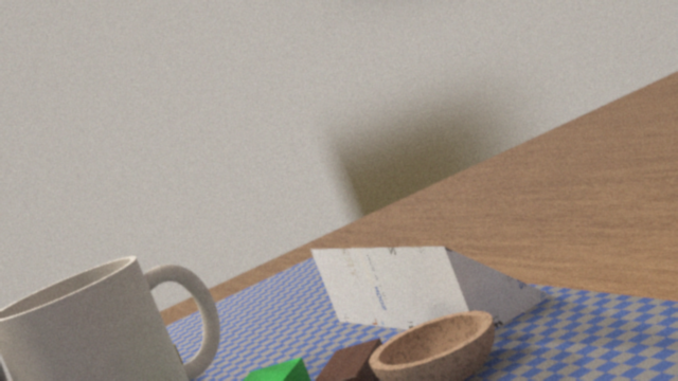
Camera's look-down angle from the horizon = 7°
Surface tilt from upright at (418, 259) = 0°
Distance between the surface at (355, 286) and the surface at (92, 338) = 0.169 m
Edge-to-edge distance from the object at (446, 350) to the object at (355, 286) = 0.008 m
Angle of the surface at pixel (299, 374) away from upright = 0°
